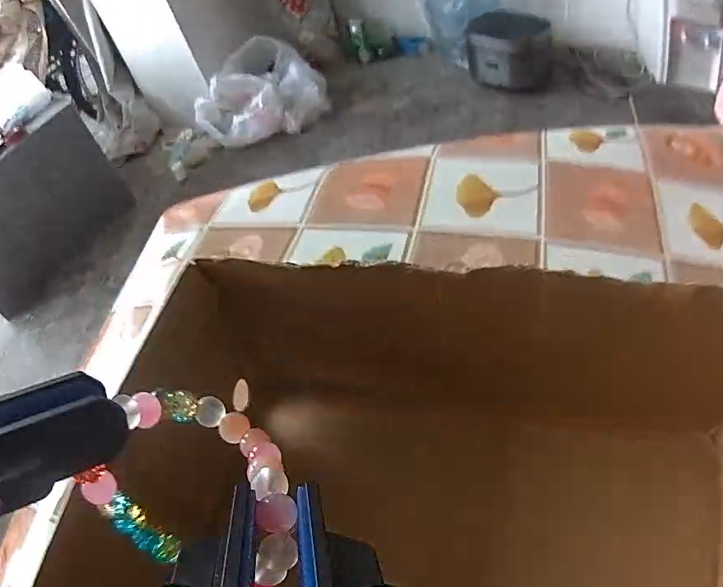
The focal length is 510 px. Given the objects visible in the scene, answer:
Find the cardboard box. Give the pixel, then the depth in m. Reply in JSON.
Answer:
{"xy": [559, 431], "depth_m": 0.256}

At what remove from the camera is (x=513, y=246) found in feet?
1.166

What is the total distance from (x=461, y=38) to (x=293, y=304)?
5.226ft

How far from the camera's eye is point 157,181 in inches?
58.53

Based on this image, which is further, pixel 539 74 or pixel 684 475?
pixel 539 74

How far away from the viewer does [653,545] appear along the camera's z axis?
0.666ft

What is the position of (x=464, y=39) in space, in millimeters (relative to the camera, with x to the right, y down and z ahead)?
(336, -792, 1408)

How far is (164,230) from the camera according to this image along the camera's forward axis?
1.555ft

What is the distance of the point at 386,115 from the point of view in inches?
56.68

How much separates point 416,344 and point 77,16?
174.5cm

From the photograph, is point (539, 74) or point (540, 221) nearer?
point (540, 221)

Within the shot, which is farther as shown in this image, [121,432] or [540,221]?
[540,221]

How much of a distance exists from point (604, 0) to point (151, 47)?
5.040 feet

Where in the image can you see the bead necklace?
(263, 456)

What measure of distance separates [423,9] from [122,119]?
3.739ft

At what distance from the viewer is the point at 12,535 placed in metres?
0.279

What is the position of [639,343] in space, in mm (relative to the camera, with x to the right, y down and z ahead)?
(128, 17, 206)

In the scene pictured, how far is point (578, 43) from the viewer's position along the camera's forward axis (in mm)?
1556

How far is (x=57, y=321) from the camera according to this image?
115.9 cm
